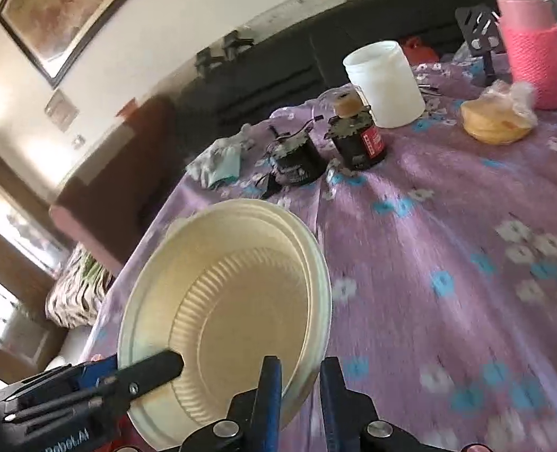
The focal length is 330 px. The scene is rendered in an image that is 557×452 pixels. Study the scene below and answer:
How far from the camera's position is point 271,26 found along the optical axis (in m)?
1.446

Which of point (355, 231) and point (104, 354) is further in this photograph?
point (104, 354)

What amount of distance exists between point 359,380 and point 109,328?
0.417m

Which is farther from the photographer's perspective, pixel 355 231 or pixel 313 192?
pixel 313 192

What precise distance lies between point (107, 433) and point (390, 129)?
0.445 m

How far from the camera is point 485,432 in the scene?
13.6 centimetres

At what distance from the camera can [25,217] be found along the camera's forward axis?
8.509 ft

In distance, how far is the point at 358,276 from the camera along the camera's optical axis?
0.918ft

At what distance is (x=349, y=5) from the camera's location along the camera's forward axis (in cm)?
117.9

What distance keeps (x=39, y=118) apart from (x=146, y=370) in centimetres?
299.2

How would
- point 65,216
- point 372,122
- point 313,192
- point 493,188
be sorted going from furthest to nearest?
1. point 65,216
2. point 313,192
3. point 372,122
4. point 493,188

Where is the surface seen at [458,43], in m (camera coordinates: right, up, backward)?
(0.698, 0.779, -1.024)

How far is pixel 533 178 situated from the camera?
9.37 inches

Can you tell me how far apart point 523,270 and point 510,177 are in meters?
0.108

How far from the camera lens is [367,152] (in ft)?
1.226

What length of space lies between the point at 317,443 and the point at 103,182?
151.0 cm

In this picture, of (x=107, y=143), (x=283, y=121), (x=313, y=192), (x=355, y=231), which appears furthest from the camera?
(x=107, y=143)

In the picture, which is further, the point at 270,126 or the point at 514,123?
the point at 270,126

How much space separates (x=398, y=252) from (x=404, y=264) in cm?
1.6

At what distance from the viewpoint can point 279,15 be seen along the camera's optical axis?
1397 mm

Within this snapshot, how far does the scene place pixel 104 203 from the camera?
1.371 meters

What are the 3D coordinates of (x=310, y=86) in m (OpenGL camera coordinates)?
(0.135, 0.644, -1.393)

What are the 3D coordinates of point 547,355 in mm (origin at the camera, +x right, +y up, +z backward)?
(173, -75, -142)
